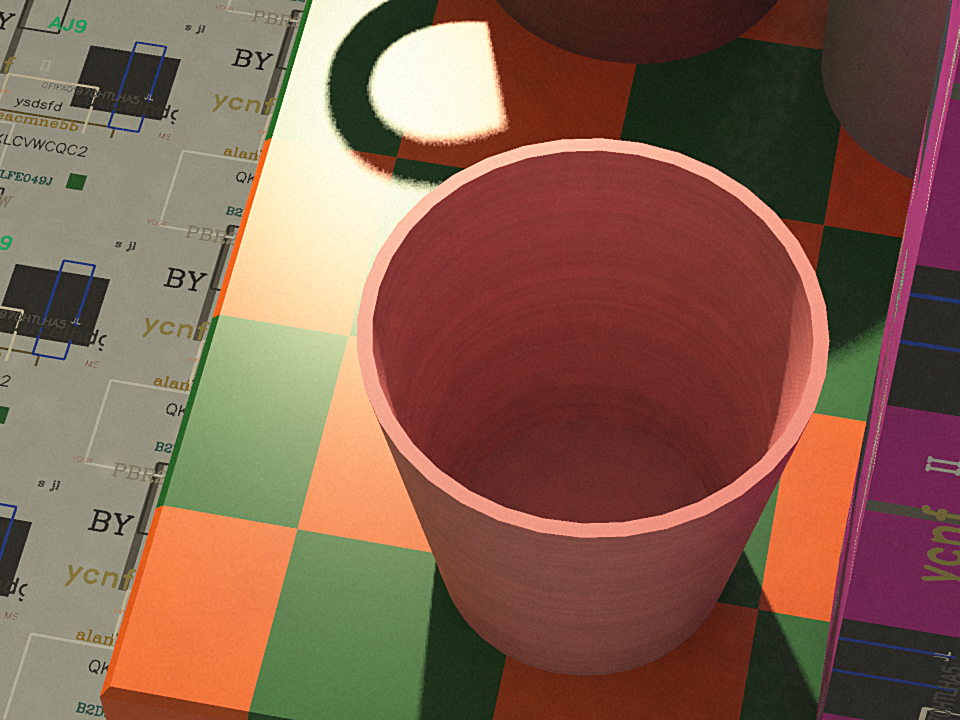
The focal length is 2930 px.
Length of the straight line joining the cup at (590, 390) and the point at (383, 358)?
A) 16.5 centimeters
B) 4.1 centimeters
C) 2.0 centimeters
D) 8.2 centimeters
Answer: D)
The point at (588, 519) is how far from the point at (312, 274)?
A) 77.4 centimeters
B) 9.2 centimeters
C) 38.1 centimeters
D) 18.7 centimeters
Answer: B)
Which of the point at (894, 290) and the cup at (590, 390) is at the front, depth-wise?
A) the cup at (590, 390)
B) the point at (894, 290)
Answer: B)
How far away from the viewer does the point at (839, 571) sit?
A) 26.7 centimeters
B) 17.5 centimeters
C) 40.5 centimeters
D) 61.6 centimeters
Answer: D)
